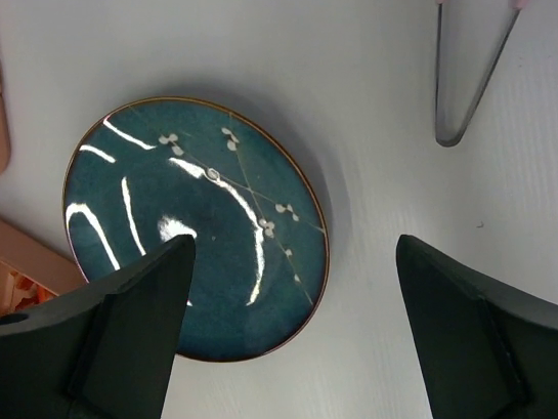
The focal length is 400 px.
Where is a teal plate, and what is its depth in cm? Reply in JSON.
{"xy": [166, 167], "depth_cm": 30.3}
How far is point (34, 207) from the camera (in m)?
0.36
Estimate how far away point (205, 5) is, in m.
0.27
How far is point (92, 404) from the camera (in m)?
0.08
